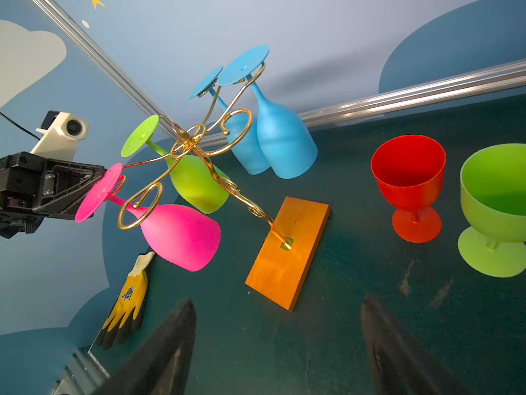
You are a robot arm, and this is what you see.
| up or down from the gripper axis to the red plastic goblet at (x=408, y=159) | down |
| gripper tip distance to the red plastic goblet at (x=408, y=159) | 322 millimetres |
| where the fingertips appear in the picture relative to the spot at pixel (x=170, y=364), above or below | above |
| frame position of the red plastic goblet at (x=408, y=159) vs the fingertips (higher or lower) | higher |
